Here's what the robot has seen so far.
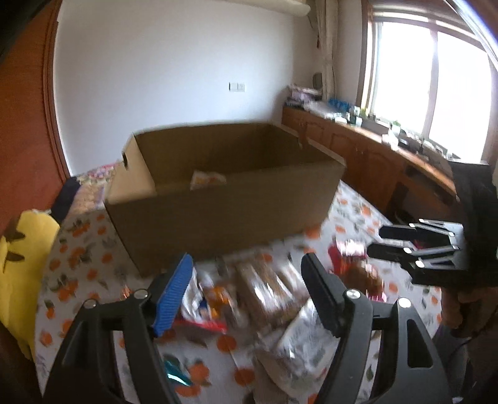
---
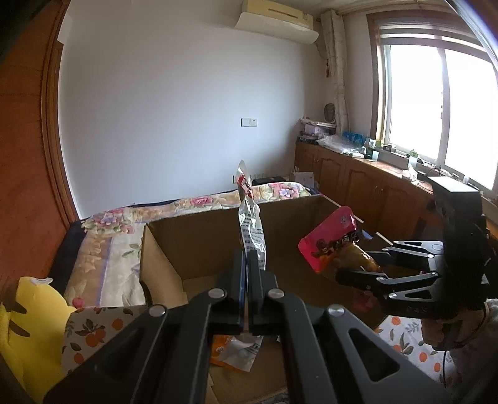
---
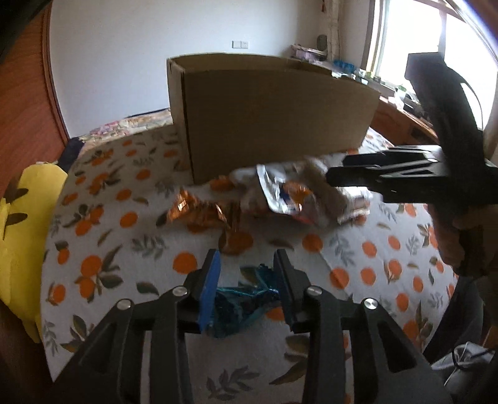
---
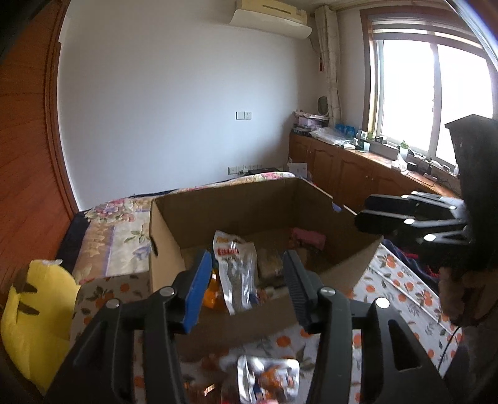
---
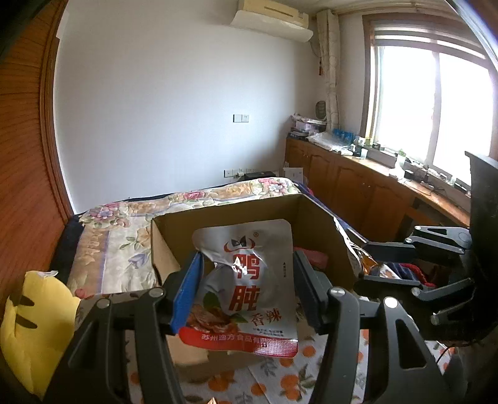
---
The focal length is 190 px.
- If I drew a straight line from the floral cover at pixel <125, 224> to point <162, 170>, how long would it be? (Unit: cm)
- roughly 102.5 cm
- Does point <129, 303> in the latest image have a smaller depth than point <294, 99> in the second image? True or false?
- true
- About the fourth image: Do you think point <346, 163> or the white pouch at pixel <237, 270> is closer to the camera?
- the white pouch at pixel <237, 270>
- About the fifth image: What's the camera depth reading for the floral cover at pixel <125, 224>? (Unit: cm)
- roughly 82.4 cm
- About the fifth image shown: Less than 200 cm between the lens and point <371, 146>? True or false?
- true
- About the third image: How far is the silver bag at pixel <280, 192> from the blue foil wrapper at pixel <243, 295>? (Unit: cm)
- roughly 9.8 cm
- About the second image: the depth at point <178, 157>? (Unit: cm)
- roughly 167.7 cm
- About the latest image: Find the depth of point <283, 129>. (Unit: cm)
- roughly 204.1 cm
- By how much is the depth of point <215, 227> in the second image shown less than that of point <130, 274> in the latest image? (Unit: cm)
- 30.2 cm
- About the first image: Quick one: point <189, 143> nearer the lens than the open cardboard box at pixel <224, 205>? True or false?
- false
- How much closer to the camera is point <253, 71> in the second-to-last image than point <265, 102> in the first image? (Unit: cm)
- 30.6 cm
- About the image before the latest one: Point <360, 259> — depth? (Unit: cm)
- roughly 20.6 cm
